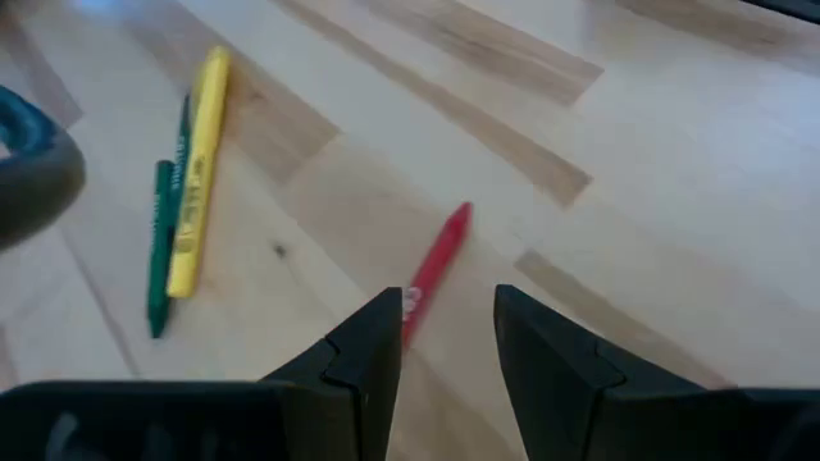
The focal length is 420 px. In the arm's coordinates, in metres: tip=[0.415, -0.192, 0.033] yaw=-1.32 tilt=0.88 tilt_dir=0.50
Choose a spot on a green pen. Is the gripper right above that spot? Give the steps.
Green pen: at (162, 243)
Going straight down, the gripper lands at: (472, 338)
Offset right in the picture ≈ -0.132 m
Offset up in the picture ≈ 0.048 m
Picture right, in the arm's axes = (cos(yaw), sin(yaw)) = (cos(-1.32), sin(-1.32)) = (0.248, -0.969)
Picture up, in the arm's axes = (-sin(yaw), cos(yaw)) = (0.969, 0.248)
Move = offset right × picture right + offset up × picture up = -0.132 × (0.248, -0.969) + 0.048 × (0.969, 0.248) = (0.014, 0.140) m
Target = tip + move = (0.415, -0.192) + (0.014, 0.140) = (0.429, -0.052) m
Length of the move = √(0.014² + 0.140²) = 0.141 m
Lined up (within 0.02 m)? 0.141 ≥ 0.02, so no
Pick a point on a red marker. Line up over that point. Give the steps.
Red marker: at (431, 266)
Going straight down, the gripper lands at: (472, 338)
Offset right in the picture ≈ -0.012 m
Offset up in the picture ≈ 0.026 m
Picture right, in the arm's axes = (cos(yaw), sin(yaw)) = (cos(-1.32), sin(-1.32)) = (0.248, -0.969)
Picture up, in the arm's axes = (-sin(yaw), cos(yaw)) = (0.969, 0.248)
Move = offset right × picture right + offset up × picture up = -0.012 × (0.248, -0.969) + 0.026 × (0.969, 0.248) = (0.022, 0.018) m
Target = tip + move = (0.415, -0.192) + (0.022, 0.018) = (0.437, -0.174) m
Length of the move = √(0.022² + 0.018²) = 0.028 m
Lined up before moving (within 0.02 m)? 0.028 ≥ 0.02, so no
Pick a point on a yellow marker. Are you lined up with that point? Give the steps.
Yellow marker: at (199, 186)
Going straight down, the gripper lands at: (472, 338)
Offset right in the picture ≈ -0.117 m
Offset up in the picture ≈ 0.074 m
Picture right, in the arm's axes = (cos(yaw), sin(yaw)) = (cos(-1.32), sin(-1.32)) = (0.248, -0.969)
Picture up, in the arm's axes = (-sin(yaw), cos(yaw)) = (0.969, 0.248)
Move = offset right × picture right + offset up × picture up = -0.117 × (0.248, -0.969) + 0.074 × (0.969, 0.248) = (0.043, 0.132) m
Target = tip + move = (0.415, -0.192) + (0.043, 0.132) = (0.458, -0.060) m
Length of the move = √(0.043² + 0.132²) = 0.139 m
Lined up (within 0.02 m)? 0.139 ≥ 0.02, so no
